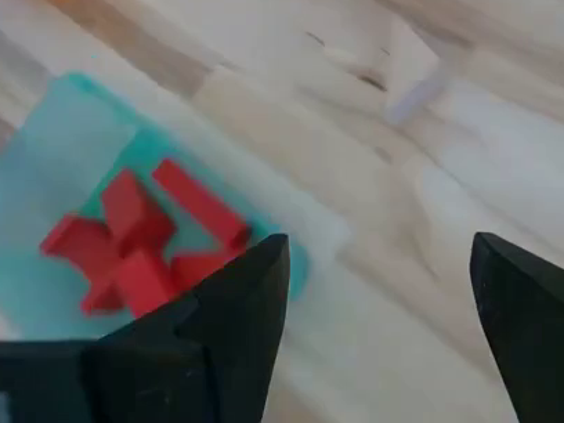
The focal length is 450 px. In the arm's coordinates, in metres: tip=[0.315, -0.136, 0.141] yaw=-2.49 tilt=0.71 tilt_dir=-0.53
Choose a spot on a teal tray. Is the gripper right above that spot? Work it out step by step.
Teal tray: pixel (83, 137)
Going straight down, the gripper lands at: (445, 283)
Error right in the picture ≈ -0.224 m
Error up in the picture ≈ 0.093 m
Picture right, in the arm's axes = (cos(yaw), sin(yaw)) = (cos(-2.49), sin(-2.49)) = (-0.795, -0.606)
Picture up, in the arm's axes = (-sin(yaw), cos(yaw)) = (0.606, -0.795)
Move = error right · picture right + error up · picture up = -0.224 · (-0.795, -0.606) + 0.093 · (0.606, -0.795) = (0.234, 0.062) m
Target = tip + move = (0.315, -0.136) + (0.234, 0.062) = (0.549, -0.074) m
Distance to move = √(0.234² + 0.062²) = 0.242 m
Lined up (within 0.02 m)? 0.242 ≥ 0.02, so no
